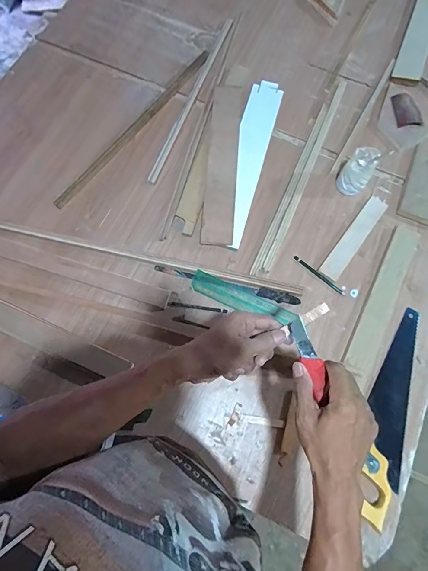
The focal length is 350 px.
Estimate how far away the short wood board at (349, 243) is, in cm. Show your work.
Opposite edges: (381, 199), (327, 276)
Actual size across the view ≈ 20.8 cm
Size in pixels = √((381 - 327)² + (276 - 199)²) = 94 px
Distance from the camera = focal length · actual size / size in pixels = 350 · 20.8 / 94 = 77.4 cm
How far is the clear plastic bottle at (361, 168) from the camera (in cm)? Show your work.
Opposite edges: (376, 148), (339, 193)
Actual size across the view ≈ 13.0 cm
Size in pixels = √((376 - 339)² + (193 - 148)²) = 58 px
Distance from the camera = focal length · actual size / size in pixels = 350 · 13.0 / 58 = 78.4 cm
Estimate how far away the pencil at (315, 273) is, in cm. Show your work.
Opposite edges: (294, 256), (344, 294)
Actual size across the view ≈ 13.7 cm
Size in pixels = √((344 - 294)² + (294 - 256)²) = 63 px
Distance from the camera = focal length · actual size / size in pixels = 350 · 13.7 / 63 = 76.1 cm
